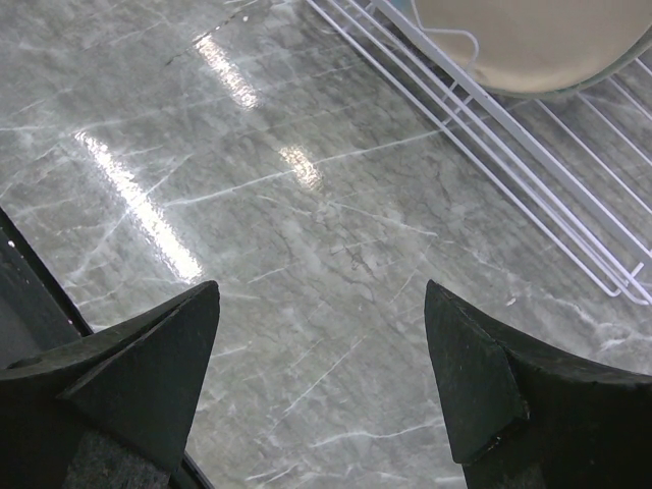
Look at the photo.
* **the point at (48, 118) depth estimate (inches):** 13
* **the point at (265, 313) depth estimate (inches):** 13
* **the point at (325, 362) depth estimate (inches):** 13
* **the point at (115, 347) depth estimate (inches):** 3
